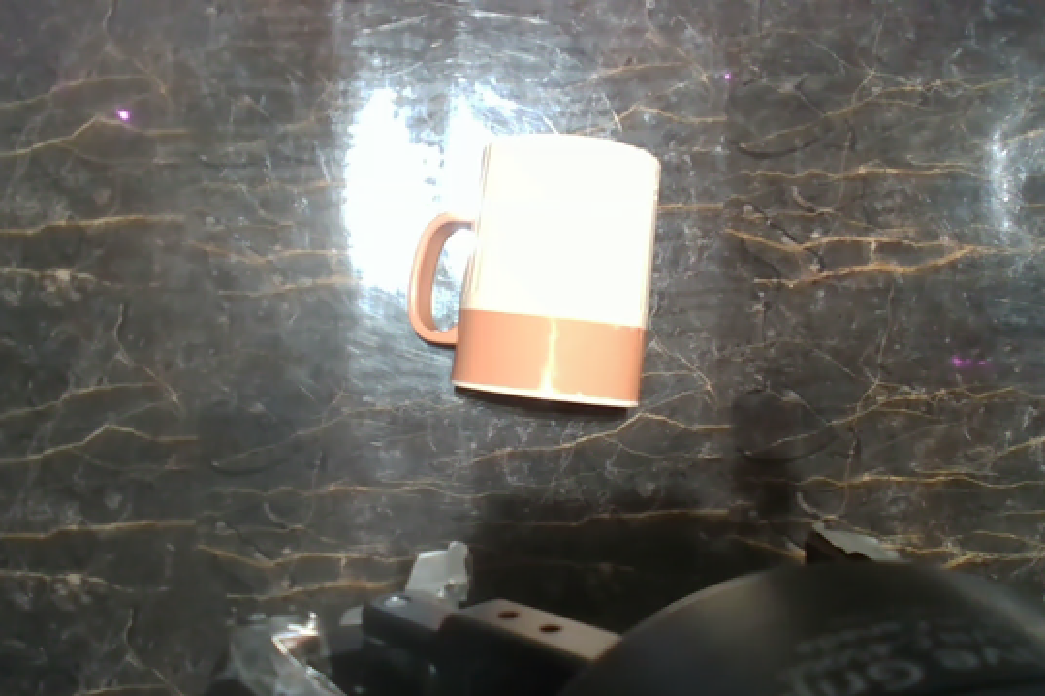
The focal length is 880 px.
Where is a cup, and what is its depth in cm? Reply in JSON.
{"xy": [547, 336], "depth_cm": 34.7}
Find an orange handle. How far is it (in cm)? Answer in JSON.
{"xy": [448, 223], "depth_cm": 41.7}
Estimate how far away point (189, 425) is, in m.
0.425
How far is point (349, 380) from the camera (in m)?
0.424
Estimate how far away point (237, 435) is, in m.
0.425
